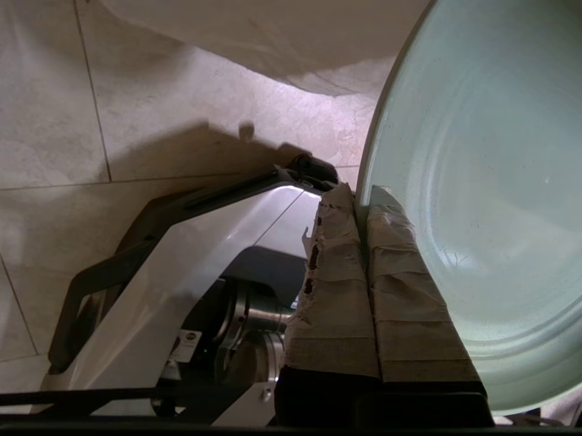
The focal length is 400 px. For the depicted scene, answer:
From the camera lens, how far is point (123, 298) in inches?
19.70

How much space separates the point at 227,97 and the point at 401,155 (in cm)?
54.8

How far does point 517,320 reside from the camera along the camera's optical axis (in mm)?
179

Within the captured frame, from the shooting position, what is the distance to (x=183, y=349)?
1.915 feet

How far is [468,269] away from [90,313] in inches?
19.74

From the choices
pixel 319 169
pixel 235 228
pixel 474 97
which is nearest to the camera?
pixel 474 97

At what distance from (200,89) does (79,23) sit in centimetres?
17.3

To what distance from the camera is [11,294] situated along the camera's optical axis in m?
0.70

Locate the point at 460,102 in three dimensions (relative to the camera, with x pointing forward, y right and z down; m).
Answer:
(0.141, 0.063, -0.043)

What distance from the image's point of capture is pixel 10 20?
1.745 ft

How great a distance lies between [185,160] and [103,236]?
0.19 meters

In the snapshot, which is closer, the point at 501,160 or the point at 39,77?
the point at 501,160

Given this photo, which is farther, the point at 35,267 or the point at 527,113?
the point at 35,267

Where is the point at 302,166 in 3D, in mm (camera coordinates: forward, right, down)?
(623, 20, -81)

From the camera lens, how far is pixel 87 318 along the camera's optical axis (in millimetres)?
524

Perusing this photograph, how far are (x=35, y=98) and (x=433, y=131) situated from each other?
61.2cm

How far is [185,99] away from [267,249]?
291 millimetres

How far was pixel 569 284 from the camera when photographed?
0.18 m

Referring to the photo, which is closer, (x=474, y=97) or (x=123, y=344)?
(x=474, y=97)

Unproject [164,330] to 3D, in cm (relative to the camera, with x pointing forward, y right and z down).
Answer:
(52.4, -16.3, 14.6)

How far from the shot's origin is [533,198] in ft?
0.54

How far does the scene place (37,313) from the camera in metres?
0.73

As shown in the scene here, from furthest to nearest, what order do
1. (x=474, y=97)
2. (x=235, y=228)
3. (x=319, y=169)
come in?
(x=319, y=169), (x=235, y=228), (x=474, y=97)
